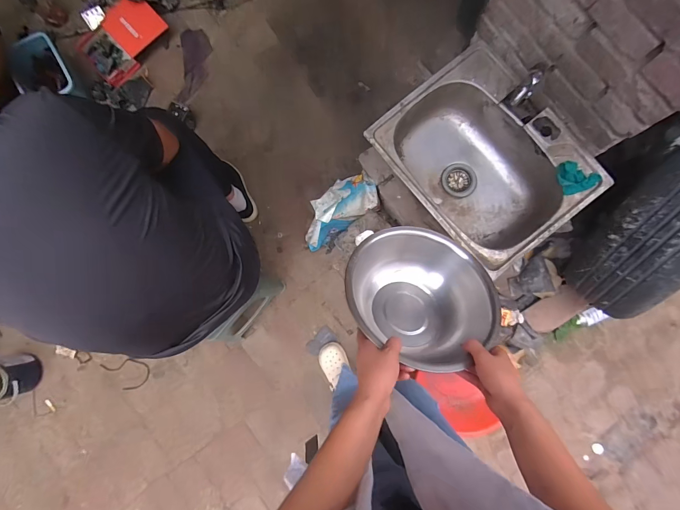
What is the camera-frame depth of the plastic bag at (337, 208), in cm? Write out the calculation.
Edges: (305, 238), (376, 186)
Real size across the line of sight ≈ 32.7 cm
Apparent size = sqrt((376 - 305)^2 + (238 - 186)^2) = 88 px
Focal length ≈ 330 px
Depth = focal length * real size / apparent size = 330 * 32.7 / 88 = 122.6 cm
